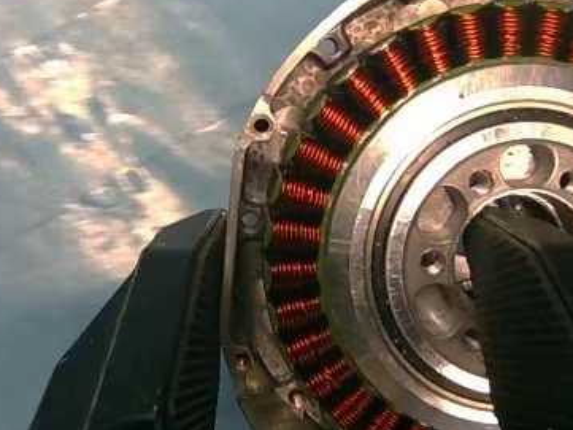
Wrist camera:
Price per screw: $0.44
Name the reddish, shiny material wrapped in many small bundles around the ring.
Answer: Copper wire windings
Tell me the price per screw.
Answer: The price per screw is $0.44.
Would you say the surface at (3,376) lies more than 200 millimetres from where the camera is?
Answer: no
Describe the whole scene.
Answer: A metal motor part with a ring of copper-coloured coils sits on a shiny bluish-grey surface. Two black gripper fingers reach in from the bottom of the view, one beside the part's outer edge and the other over its centre. Light reflects brightly off the surface on the left.
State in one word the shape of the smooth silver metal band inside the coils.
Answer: Ring
